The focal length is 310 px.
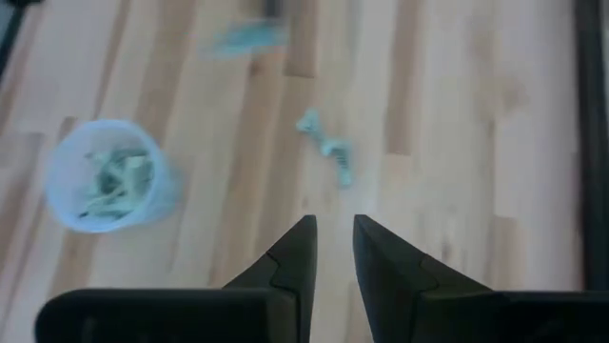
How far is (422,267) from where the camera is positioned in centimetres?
6.8

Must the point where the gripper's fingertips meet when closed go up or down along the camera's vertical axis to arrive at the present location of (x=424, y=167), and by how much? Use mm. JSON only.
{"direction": "up", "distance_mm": 26}

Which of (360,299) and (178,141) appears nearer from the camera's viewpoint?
(360,299)

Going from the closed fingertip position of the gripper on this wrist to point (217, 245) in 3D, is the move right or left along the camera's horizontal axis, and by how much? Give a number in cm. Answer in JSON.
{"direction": "left", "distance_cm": 10.9}

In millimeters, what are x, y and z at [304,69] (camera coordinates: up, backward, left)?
(132, -391, -1)

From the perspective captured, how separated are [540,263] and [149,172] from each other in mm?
431

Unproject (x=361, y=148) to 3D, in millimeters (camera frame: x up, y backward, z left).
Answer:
(30, -367, -67)

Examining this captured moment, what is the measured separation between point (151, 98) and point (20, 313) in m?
0.282

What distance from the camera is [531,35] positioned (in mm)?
392

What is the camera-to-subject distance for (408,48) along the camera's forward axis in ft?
1.288

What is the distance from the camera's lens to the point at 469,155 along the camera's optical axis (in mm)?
361

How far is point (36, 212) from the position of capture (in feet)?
1.189

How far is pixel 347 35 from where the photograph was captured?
1.308 feet

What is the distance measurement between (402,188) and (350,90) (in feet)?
0.442

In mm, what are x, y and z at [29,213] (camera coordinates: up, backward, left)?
(-48, -363, 325)

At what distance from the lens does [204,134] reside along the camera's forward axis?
37.6cm

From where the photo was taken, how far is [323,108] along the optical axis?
37.9cm

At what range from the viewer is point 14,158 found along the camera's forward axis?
377 mm

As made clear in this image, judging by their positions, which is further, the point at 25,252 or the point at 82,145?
the point at 25,252

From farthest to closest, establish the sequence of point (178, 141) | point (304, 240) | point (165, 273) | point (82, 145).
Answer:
point (178, 141)
point (165, 273)
point (82, 145)
point (304, 240)

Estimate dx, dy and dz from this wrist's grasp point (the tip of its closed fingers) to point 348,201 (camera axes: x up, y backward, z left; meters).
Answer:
(-0.013, -0.245, -0.040)

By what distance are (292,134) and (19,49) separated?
386 mm

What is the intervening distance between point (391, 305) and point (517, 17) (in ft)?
1.563

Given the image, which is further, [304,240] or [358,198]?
[358,198]

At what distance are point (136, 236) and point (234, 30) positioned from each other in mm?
285

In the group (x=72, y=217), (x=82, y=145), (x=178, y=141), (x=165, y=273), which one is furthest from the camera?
(x=178, y=141)

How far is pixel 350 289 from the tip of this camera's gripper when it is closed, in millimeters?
253
